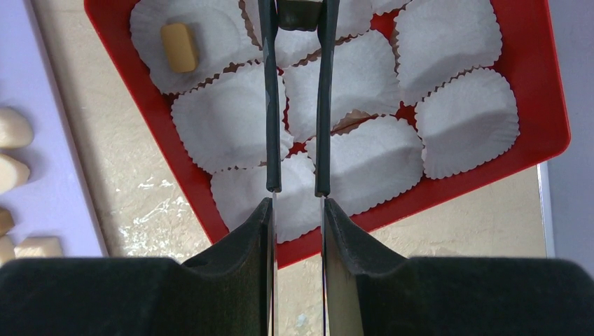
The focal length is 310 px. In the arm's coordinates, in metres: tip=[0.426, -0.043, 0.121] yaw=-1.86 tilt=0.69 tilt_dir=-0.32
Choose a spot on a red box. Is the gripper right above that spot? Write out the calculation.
Red box: at (527, 64)
Going straight down, the gripper lands at: (296, 167)
Error right in the picture ≈ 0.159 m
Error up in the picture ≈ 0.076 m
Picture right, in the arm's axes = (cos(yaw), sin(yaw)) = (cos(-1.86), sin(-1.86)) = (-0.285, -0.958)
Picture up, in the arm's axes = (-sin(yaw), cos(yaw)) = (0.958, -0.285)
Move = error right * picture right + error up * picture up = 0.159 * (-0.285, -0.958) + 0.076 * (0.958, -0.285) = (0.027, -0.174) m
Target = tip + move = (0.426, -0.043) + (0.027, -0.174) = (0.453, -0.217) m
Distance to move = sqrt(0.027^2 + (-0.174)^2) = 0.176 m
Lined up (within 0.02 m)? 0.176 >= 0.02, so no
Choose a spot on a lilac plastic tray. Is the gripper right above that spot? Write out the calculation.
Lilac plastic tray: at (48, 204)
Going straight down, the gripper lands at: (296, 167)
Error right in the picture ≈ -0.204 m
Error up in the picture ≈ -0.030 m
Picture right, in the arm's axes = (cos(yaw), sin(yaw)) = (cos(-1.86), sin(-1.86)) = (-0.285, -0.958)
Picture up, in the arm's axes = (-sin(yaw), cos(yaw)) = (0.958, -0.285)
Move = error right * picture right + error up * picture up = -0.204 * (-0.285, -0.958) + (-0.030) * (0.958, -0.285) = (0.029, 0.204) m
Target = tip + move = (0.426, -0.043) + (0.029, 0.204) = (0.455, 0.161) m
Distance to move = sqrt(0.029^2 + 0.204^2) = 0.206 m
Lined up (within 0.02 m)? 0.206 >= 0.02, so no
